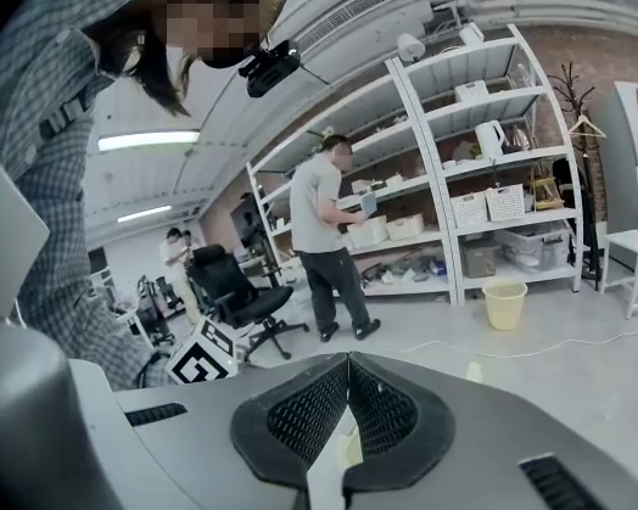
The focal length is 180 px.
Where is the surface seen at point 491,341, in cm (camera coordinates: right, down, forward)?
(97.2, 49.5, 71.2)

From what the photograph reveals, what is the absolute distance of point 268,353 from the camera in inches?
58.33

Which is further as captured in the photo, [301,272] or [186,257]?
[186,257]

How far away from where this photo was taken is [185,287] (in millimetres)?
2880

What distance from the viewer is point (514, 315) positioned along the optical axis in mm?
666

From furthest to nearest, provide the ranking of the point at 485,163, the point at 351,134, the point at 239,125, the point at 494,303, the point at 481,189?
the point at 239,125 → the point at 351,134 → the point at 481,189 → the point at 485,163 → the point at 494,303

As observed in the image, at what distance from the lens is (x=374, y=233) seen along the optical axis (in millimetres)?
1458

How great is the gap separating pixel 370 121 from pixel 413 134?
704 millimetres

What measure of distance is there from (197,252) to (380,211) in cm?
194.0

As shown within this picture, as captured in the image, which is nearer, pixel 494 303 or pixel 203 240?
pixel 494 303

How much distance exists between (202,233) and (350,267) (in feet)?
19.683

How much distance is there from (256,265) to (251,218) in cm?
141.2

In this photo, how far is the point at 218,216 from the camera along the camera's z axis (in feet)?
15.085

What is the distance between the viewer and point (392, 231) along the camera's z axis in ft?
4.493

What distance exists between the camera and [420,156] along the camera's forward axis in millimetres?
1585

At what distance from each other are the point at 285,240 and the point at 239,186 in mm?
1736

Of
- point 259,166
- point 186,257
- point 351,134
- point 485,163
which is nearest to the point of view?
point 485,163

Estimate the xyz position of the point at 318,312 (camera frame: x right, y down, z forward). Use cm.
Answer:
(-1.1, 45.5, 142.7)

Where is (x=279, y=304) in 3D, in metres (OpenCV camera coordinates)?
(-0.325, 0.400, 1.460)

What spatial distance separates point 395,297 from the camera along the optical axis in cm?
172.0

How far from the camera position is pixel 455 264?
1.129 metres

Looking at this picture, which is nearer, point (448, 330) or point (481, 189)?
point (448, 330)

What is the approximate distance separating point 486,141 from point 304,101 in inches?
86.61
